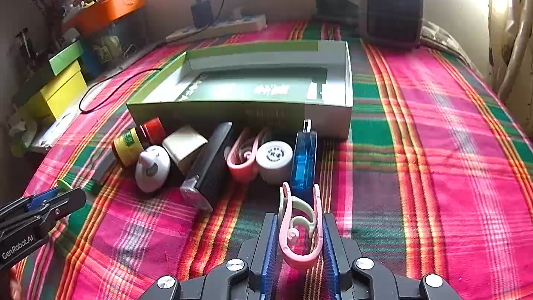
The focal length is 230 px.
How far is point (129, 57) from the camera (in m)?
0.481
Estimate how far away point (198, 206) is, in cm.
15.0
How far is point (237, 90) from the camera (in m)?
0.255
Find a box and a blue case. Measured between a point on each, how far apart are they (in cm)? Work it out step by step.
Box: pixel (253, 88), depth ≈ 25.6 cm
Blue case: pixel (305, 163), depth ≈ 15.3 cm
Difference in the image plane ≈ 10.4 cm
Depth difference = 25.6 - 15.3 = 10.3 cm
Total distance = √(difference in the image plane² + depth difference²) = √(10.4² + 10.3²) = 14.6 cm
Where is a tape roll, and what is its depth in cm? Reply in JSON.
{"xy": [275, 157], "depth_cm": 16.0}
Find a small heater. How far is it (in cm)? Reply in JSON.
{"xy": [391, 12], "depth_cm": 30.3}
